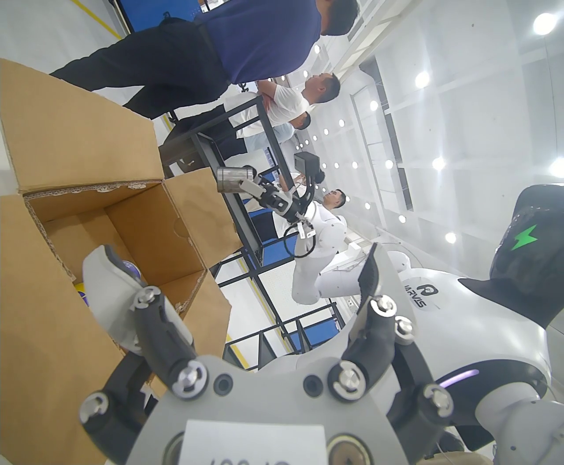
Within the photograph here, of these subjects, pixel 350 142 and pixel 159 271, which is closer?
pixel 159 271

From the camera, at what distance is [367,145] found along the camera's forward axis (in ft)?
18.720

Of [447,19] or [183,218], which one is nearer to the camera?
[183,218]

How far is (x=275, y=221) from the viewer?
7.431 ft

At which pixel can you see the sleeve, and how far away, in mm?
(233, 180), 426 mm

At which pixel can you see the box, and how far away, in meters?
(132, 220), 0.467 meters

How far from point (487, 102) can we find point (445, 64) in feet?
3.430

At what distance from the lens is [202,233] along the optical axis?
498 millimetres

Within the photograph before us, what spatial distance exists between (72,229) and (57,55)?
5.834 feet

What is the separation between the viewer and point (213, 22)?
821 mm

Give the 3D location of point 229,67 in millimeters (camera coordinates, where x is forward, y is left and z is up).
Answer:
(956, 186, 790)

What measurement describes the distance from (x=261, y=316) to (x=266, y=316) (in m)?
0.230

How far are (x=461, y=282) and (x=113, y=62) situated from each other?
1.378 metres

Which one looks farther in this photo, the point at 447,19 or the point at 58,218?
the point at 447,19

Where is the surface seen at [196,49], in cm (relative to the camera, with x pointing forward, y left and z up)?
(85.0, 30.8, 79.1)

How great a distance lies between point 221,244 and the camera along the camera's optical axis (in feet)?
1.744

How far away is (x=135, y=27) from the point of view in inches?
91.54

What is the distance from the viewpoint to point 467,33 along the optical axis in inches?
121.41

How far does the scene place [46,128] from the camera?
0.627 feet
